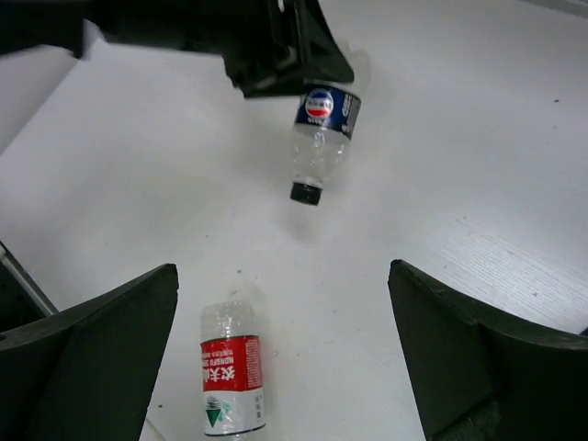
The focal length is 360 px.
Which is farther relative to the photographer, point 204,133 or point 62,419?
point 204,133

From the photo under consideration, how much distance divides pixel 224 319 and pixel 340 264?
0.143m

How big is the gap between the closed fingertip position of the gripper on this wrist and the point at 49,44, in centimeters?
19.1

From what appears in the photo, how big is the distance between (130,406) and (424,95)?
0.461 meters

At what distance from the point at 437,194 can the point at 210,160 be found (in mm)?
309

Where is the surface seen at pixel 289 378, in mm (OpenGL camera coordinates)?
(-7, -171, -398)

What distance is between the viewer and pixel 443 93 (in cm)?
44.8

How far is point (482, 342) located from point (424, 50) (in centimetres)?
48.9

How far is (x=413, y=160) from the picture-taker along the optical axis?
433mm

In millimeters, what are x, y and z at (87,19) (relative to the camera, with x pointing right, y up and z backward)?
(-119, 116, -205)

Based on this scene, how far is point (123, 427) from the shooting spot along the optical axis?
0.101m

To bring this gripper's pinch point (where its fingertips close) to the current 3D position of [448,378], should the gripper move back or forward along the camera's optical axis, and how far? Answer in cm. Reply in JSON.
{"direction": "back", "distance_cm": 5.7}

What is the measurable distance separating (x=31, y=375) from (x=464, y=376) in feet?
0.296

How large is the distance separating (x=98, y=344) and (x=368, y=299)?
1.118ft

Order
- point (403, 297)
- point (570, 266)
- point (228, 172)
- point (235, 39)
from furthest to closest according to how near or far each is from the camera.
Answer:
point (228, 172), point (570, 266), point (235, 39), point (403, 297)

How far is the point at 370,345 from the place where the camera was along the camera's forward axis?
15.14 inches

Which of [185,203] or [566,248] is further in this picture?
[185,203]

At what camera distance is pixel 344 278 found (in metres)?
0.414

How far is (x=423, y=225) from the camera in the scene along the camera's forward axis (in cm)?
40.7

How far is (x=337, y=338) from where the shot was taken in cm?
39.7

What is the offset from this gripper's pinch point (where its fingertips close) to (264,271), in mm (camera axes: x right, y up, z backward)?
(-34, -40, -296)

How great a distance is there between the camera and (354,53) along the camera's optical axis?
50.5 centimetres

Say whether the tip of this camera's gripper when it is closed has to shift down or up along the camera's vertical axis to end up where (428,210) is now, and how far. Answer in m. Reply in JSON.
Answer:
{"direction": "up", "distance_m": 0.033}

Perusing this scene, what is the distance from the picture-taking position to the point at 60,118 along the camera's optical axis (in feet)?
2.124

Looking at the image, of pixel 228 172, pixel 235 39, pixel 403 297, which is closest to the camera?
pixel 403 297

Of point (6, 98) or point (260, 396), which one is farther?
point (6, 98)

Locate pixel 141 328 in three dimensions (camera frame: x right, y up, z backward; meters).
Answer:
(-0.048, -0.033, -0.113)
